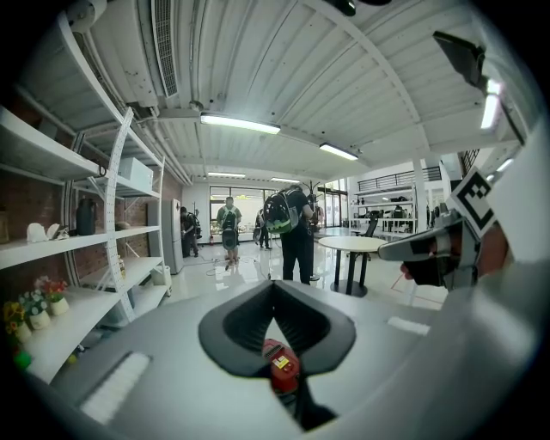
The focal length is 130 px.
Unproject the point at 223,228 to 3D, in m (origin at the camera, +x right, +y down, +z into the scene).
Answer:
(-1.159, 0.164, 2.916)

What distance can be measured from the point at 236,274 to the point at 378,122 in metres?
4.06

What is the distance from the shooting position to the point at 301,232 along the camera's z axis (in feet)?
4.63

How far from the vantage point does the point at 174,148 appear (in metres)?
2.55

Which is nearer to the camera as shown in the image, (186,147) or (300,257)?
(300,257)

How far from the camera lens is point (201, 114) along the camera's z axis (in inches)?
50.91

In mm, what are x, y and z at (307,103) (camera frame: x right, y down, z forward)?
(530, -1862, 1607)

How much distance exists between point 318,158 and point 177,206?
394.9 cm

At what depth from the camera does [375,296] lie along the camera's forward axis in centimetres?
134.7

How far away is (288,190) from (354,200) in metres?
3.51

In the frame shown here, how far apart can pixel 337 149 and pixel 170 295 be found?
3.92 metres

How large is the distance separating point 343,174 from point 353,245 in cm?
417.7

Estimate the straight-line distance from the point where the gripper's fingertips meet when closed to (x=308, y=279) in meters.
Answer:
1.59

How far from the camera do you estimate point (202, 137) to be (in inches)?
93.72

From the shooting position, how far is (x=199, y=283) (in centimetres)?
193.6

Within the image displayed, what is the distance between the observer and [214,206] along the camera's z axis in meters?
4.94

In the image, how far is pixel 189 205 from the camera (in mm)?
4623

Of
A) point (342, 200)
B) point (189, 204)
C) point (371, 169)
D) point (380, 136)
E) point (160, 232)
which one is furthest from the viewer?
point (342, 200)

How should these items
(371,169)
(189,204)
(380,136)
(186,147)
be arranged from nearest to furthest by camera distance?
1. (380,136)
2. (186,147)
3. (371,169)
4. (189,204)

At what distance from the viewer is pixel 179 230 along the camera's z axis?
2.45 meters

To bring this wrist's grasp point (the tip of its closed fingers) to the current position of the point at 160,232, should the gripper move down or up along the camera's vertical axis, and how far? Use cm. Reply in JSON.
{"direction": "down", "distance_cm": 9.5}

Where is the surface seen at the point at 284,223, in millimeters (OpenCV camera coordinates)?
(107, 18, 1237)

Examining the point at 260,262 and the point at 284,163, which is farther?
the point at 284,163

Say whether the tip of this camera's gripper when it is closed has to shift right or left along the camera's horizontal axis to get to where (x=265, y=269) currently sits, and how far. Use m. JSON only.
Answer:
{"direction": "left", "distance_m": 0.189}

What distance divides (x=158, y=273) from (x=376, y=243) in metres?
2.94

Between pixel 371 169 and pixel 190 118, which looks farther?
pixel 371 169

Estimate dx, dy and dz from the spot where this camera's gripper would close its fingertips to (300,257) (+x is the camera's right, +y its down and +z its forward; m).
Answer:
(0.303, 0.370, 1.357)
